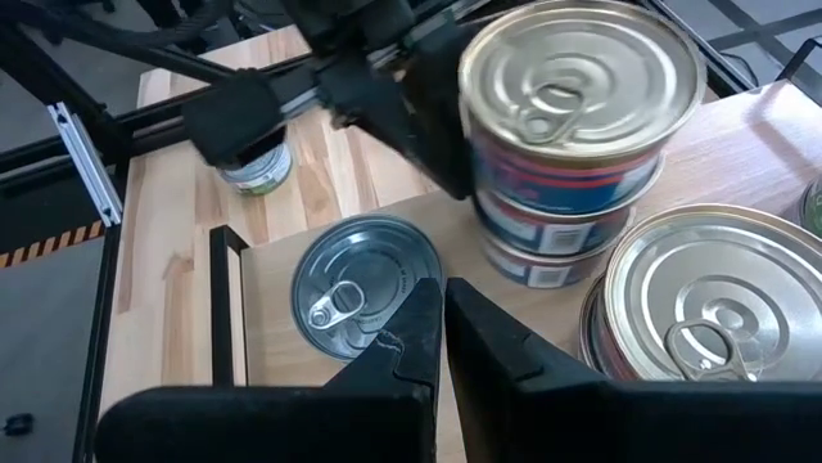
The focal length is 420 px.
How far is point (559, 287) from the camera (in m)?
0.24
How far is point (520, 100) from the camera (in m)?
0.16
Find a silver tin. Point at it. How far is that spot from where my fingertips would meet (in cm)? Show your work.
Where the fingertips would meet: at (448, 300), depth ≈ 10.9 cm
Silver tin: at (364, 264), depth ≈ 23.6 cm
Forward = object depth - fingertip depth = 23.6 - 10.9 = 12.7 cm
Right of the fingertips ≈ -3.5 cm
Down from the fingertips ≈ 0.1 cm
Straight-line distance = √(forward² + right² + down²) = √(12.7² + (-3.5)² + 0.1²) = 13.2 cm
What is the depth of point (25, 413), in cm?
130.1
